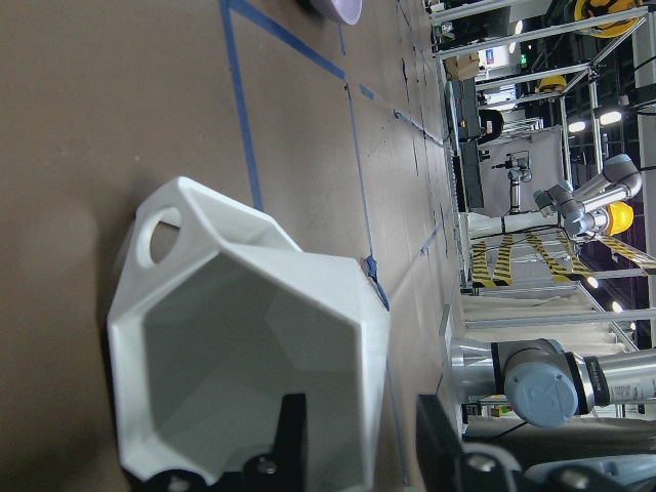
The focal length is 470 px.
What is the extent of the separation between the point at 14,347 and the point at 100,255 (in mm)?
37

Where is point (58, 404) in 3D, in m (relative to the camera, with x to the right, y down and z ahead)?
(-0.072, 0.042, 0.124)

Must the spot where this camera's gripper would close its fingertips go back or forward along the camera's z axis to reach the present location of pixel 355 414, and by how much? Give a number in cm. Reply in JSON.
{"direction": "back", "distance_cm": 3.6}

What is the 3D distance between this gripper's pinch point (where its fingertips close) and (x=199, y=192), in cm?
9.6

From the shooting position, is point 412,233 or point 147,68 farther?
point 412,233

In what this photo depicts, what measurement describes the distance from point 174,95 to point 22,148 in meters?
0.08

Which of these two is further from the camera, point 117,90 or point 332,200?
point 332,200

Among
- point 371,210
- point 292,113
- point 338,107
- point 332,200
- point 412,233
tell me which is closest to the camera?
point 292,113

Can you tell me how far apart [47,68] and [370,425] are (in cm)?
13.2

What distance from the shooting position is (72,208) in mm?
135

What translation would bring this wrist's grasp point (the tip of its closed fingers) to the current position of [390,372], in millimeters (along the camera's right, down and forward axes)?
(50, 78, 349)

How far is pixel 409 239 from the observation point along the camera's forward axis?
0.74 m

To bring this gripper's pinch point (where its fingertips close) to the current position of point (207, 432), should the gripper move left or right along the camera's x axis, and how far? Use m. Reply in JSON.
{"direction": "left", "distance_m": 0.051}

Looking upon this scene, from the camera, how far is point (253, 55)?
263mm

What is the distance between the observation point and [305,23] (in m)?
0.36

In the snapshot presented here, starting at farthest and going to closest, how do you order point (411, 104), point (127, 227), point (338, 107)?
point (411, 104) → point (338, 107) → point (127, 227)

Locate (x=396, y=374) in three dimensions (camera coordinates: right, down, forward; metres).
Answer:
(0.072, 0.147, 0.538)

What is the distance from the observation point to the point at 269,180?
0.27 m

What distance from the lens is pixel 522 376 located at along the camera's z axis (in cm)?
87.4

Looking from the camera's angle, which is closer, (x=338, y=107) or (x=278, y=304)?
(x=278, y=304)

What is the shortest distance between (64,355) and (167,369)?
0.03 meters

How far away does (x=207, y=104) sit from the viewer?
0.694 feet

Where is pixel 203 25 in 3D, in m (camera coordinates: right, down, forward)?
(-0.058, -0.100, 0.215)

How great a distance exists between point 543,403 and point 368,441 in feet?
2.82

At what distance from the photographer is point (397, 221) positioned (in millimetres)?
653

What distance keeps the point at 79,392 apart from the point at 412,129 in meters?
0.89

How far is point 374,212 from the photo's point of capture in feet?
1.71
